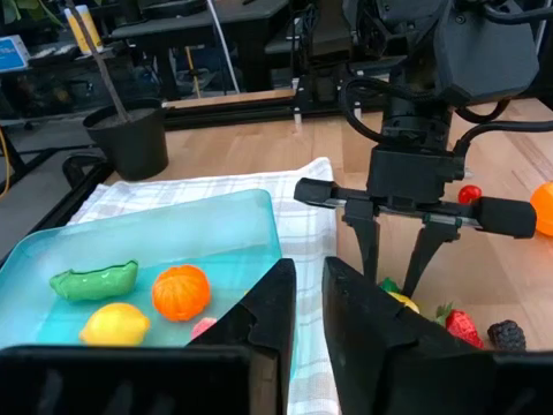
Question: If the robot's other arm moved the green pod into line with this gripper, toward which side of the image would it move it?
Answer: right

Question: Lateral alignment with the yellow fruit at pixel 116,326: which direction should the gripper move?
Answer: left

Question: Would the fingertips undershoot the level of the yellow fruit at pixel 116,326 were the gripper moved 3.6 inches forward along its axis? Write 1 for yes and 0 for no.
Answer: 1

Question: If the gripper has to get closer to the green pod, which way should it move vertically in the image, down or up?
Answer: down

